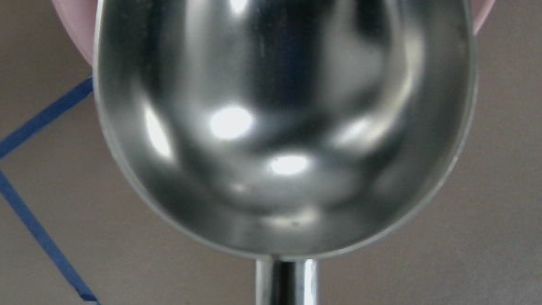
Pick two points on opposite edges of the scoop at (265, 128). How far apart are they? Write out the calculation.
Physical size ≈ 9.8 cm
Endpoints: (103, 128), (466, 128)
Size in the image = 466 - 103 = 363 px
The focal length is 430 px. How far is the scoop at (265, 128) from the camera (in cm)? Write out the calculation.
Distance = focal length * physical size / size in the image = 430 * 9.8 / 363 = 11.6 cm
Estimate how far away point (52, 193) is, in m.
0.304
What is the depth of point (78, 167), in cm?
30.0
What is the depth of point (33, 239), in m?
0.310
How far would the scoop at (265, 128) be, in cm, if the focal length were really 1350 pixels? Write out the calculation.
Distance = focal length * physical size / size in the image = 1350 * 9.8 / 363 = 36.4 cm
